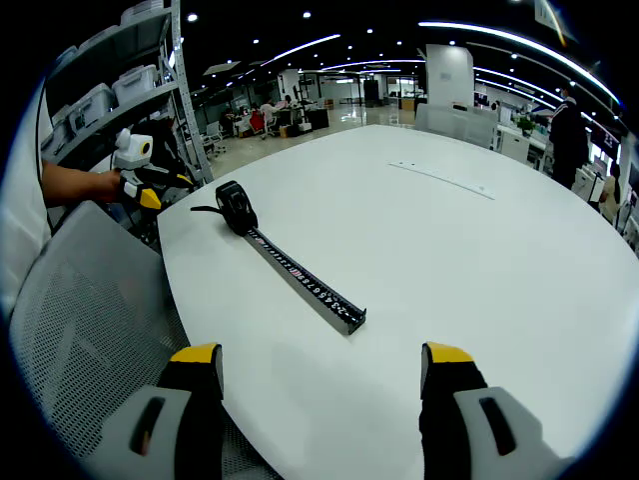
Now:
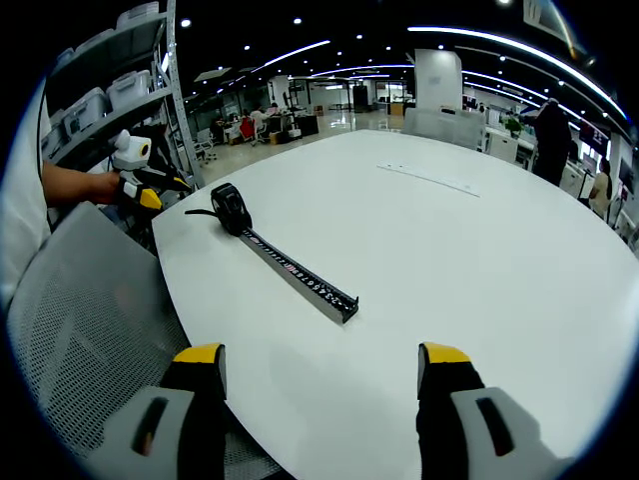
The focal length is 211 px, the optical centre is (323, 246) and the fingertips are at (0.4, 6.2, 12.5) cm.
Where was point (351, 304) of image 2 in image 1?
[359, 315]
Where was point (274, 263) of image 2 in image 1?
[279, 267]
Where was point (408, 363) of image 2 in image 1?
[413, 365]
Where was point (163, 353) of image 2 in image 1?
[165, 356]
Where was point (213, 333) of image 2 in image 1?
[215, 333]
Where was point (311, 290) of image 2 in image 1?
[316, 298]
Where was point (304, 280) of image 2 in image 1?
[309, 287]
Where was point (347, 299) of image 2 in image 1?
[355, 310]
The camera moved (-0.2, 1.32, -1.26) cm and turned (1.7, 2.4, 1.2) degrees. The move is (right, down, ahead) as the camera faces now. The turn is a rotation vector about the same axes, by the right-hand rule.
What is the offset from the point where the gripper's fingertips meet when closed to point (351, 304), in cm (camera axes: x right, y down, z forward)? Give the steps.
Same point in image 1: (359, 315)
Lens distortion: small
With the camera's turn undone = (359, 315) rotated by (-1.7, -2.4, -1.2) degrees = (352, 321)
Disparity in y = 321 − 304 = 17 px
Pixels from centre = 321 − 246 = 75 px
Depth = (focal length × move down − pixels from centre × move ahead) ÷ disparity = (211 × 1.32 − 75 × (-1.26)) ÷ 17 = (278.52 − (-94.5)) ÷ 17 = 373.02 ÷ 17 = 21.9 cm
Right of the camera ≈ 3.0 cm
Down from the camera ≈ 6.2 cm
From the fingertips = (right, down, depth) − fingertips = (3.0, 6.2, 21.9) − (0.4, 6.2, 12.5) = (2.6, 0.0, 9.4) cm
If I closed now, would that point be between the fingertips? no
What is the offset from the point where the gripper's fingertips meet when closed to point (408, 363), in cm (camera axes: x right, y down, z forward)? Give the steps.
Same point in image 1: (413, 365)
Lens distortion: too large to triangulate
Depth by eye ≈ 16.6 cm
Right of the camera ≈ 8.0 cm
Down from the camera ≈ 11.0 cm
From the fingertips = (right, down, depth) − fingertips = (8.0, 11.0, 16.6) − (0.4, 6.2, 12.5) = (7.6, 4.8, 4.1) cm
If I closed now, would that point be between the fingertips? no
